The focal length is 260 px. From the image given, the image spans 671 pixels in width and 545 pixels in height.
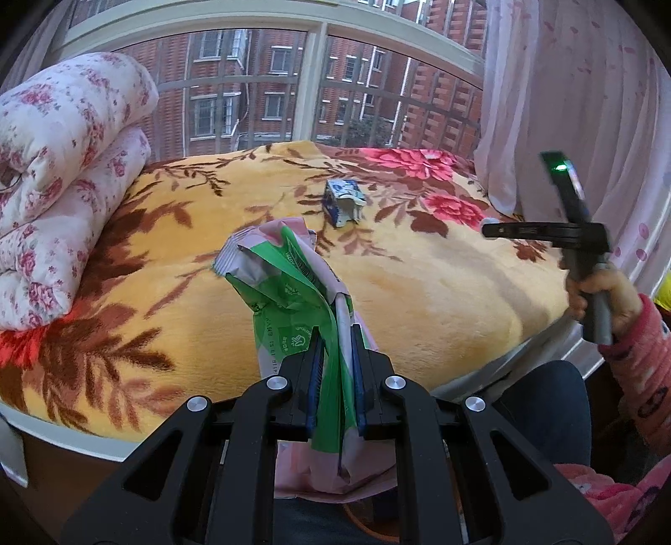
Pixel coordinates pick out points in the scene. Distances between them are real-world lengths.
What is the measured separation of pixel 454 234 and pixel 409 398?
0.479 metres

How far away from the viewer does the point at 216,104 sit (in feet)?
1.975

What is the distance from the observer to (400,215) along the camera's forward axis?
490mm

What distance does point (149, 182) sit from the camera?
1.325 feet

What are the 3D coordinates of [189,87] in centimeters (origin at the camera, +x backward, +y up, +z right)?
(-53.1, 55.8, -44.5)

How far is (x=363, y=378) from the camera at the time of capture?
80mm

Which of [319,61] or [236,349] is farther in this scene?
[319,61]

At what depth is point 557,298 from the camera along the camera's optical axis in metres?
0.341

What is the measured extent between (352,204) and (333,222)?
0.043m

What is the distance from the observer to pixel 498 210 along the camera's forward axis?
0.664m

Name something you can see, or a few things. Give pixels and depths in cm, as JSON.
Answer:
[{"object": "green-and-pink bag", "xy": [293, 289], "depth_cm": 13.0}]

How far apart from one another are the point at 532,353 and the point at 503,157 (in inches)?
23.44

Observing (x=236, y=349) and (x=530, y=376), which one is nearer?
(x=236, y=349)

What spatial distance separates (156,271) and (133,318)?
3.03 inches

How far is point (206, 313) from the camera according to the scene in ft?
0.701

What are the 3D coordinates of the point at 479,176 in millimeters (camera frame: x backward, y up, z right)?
(-723, 322, 473)

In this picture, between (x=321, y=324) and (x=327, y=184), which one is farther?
(x=327, y=184)

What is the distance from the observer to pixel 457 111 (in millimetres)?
868
